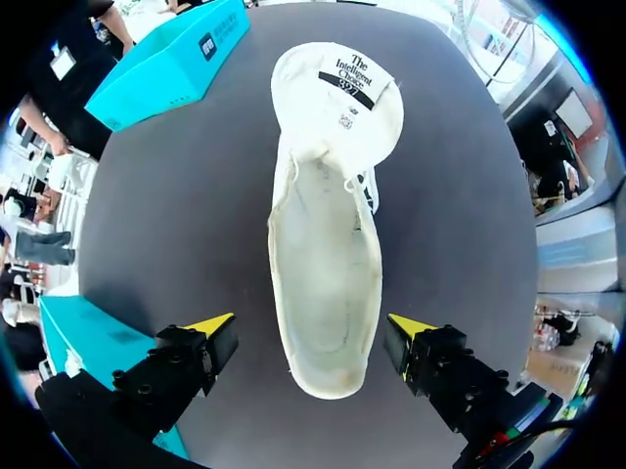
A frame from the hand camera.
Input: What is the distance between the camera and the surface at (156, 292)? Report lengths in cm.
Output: approx. 22.6 cm
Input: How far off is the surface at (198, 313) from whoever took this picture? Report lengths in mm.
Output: approx. 220 mm
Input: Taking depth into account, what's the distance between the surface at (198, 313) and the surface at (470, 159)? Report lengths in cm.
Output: approx. 45.3 cm
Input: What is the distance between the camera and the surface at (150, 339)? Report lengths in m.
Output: approx. 0.208 m
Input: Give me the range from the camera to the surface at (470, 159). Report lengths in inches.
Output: approx. 9.4 in
